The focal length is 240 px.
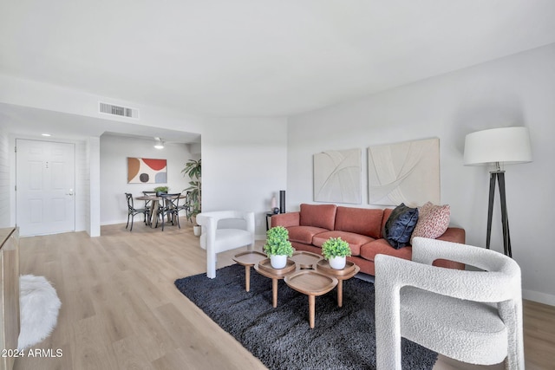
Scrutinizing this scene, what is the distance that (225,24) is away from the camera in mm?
2021

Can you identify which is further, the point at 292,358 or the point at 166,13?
the point at 166,13

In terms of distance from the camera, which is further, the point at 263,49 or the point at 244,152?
the point at 244,152

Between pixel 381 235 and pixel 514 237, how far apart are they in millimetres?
1293

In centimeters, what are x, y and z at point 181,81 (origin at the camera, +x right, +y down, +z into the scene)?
(-127, -137, 313)

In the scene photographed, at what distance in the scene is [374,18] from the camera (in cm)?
195

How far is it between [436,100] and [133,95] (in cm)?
428

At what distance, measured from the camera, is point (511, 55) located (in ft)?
8.25

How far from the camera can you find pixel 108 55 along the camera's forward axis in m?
2.48

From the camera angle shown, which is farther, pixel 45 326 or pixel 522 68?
pixel 522 68

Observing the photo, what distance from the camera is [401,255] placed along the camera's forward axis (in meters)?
2.45

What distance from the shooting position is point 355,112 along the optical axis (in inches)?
150

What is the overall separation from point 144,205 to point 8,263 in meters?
5.79

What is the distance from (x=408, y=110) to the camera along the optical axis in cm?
324

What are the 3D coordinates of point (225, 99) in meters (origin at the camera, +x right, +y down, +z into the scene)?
(-0.85, -1.39, 3.81)

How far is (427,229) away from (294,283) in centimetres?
150

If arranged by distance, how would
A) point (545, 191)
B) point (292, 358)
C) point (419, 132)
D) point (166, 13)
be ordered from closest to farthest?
point (292, 358) < point (166, 13) < point (545, 191) < point (419, 132)

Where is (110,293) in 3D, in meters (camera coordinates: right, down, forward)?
(-1.74, 1.13, 2.46)

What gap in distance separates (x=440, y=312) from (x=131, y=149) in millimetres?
7615

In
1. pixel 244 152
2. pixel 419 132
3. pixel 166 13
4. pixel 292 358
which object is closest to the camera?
pixel 292 358

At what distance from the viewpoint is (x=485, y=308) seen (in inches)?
50.9

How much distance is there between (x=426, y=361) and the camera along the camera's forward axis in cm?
151

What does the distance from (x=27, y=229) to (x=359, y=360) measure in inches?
262
